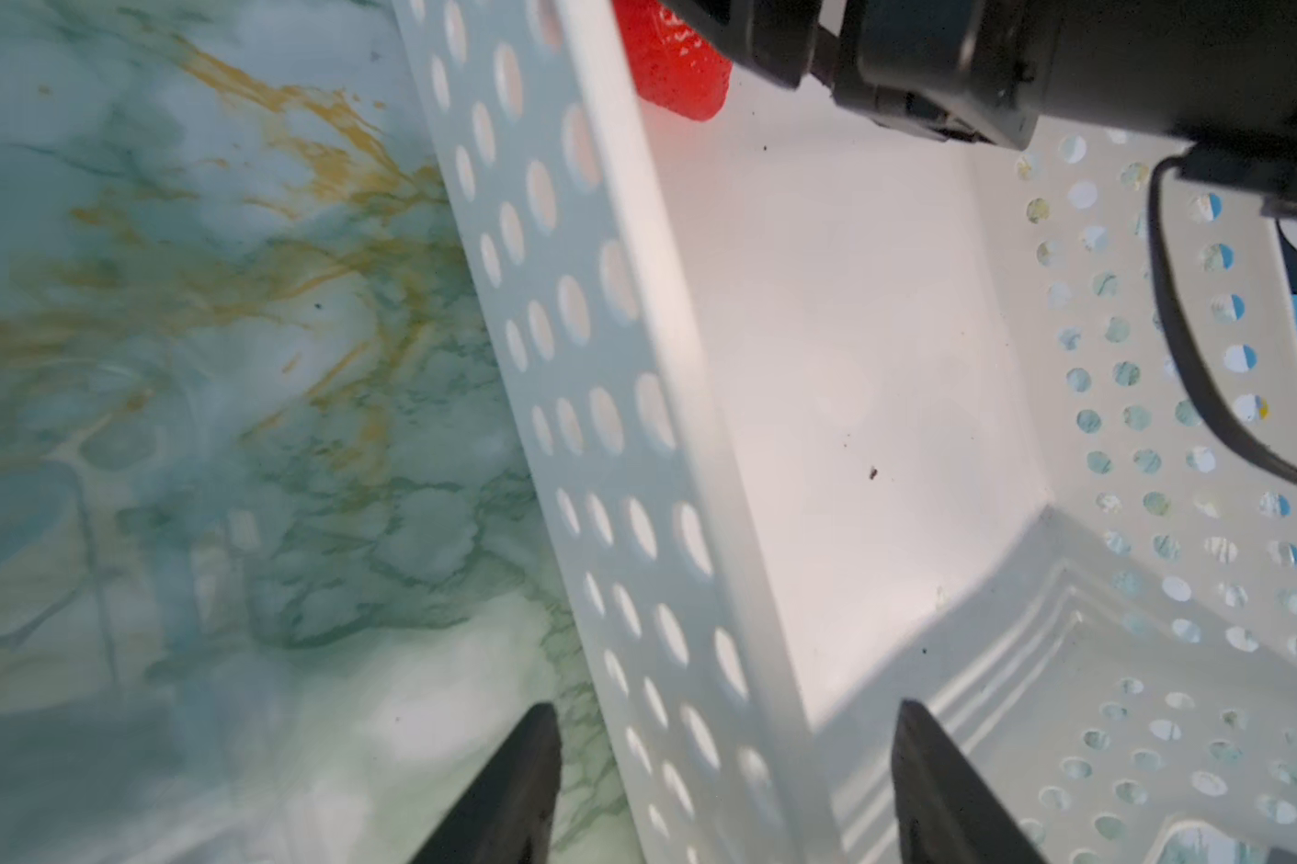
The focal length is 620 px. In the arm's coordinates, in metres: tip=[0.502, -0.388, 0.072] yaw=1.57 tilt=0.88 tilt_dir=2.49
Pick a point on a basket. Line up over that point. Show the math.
Basket: at (635, 403)
Where the gripper would land: (700, 728)
Offset right in the image ~ -0.023 m
Offset up in the image ~ 0.045 m
Image right, in the arm's axes = (cos(yaw), sin(yaw)) = (cos(1.57), sin(1.57)) = (0.001, 1.000)
Image up, in the arm's axes = (-sin(yaw), cos(yaw)) = (-1.000, 0.001)
Move = offset right * image right + offset up * image up = -0.023 * (0.001, 1.000) + 0.045 * (-1.000, 0.001) = (-0.045, -0.023) m
Goal = tip + move = (0.502, -0.388) + (-0.045, -0.023) = (0.457, -0.411) m
Distance to move = sqrt((-0.045)**2 + (-0.023)**2) = 0.051 m
Already lined up (within 0.02 m)? 0.051 >= 0.02, so no
